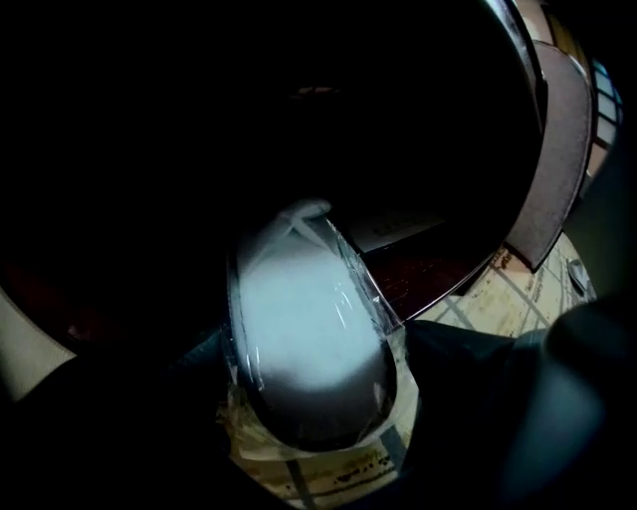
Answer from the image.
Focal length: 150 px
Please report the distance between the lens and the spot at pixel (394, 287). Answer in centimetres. 13.3 cm
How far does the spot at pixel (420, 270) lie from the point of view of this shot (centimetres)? 14.4 cm
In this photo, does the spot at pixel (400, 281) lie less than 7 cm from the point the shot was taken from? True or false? false
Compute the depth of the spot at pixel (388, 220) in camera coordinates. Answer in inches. 8.7 in
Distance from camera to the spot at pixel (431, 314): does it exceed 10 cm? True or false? true
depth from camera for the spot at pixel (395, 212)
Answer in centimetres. 23.8 cm
